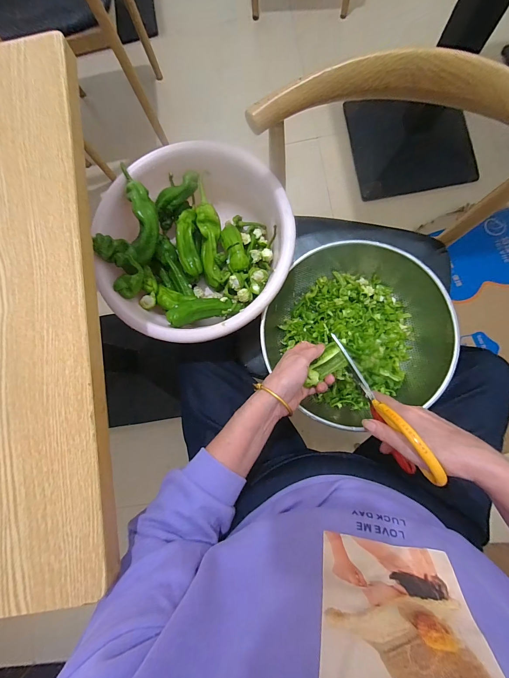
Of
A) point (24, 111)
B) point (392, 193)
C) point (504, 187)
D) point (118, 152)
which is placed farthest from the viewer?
point (118, 152)

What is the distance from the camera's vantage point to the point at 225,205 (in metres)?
0.584

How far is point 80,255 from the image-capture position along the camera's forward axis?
288 millimetres

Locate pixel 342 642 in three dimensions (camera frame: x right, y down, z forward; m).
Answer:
(0.057, 0.197, 0.188)

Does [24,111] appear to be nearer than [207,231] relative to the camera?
Yes

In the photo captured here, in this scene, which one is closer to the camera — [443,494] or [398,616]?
[398,616]

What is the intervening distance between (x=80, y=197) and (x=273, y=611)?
40.8cm

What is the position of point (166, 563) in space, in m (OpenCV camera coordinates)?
(-0.078, 0.199, 0.257)

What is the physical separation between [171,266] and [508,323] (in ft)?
3.498

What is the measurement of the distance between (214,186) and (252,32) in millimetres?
979

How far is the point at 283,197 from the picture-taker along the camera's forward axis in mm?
461

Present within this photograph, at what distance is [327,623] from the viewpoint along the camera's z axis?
198 millimetres

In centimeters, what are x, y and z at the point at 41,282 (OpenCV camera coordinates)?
(-21.2, -5.7, 28.8)

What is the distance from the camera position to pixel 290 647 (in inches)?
7.35

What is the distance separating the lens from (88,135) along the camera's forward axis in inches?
48.98

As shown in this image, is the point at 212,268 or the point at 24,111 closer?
the point at 24,111

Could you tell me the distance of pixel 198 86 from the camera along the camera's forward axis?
1.133 meters

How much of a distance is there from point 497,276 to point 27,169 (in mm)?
1212

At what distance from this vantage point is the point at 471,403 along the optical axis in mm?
469

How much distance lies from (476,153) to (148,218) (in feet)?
3.626

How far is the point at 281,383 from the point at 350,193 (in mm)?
938

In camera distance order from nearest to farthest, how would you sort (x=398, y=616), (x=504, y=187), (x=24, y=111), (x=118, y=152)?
(x=398, y=616), (x=24, y=111), (x=504, y=187), (x=118, y=152)

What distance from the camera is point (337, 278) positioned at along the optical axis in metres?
0.547
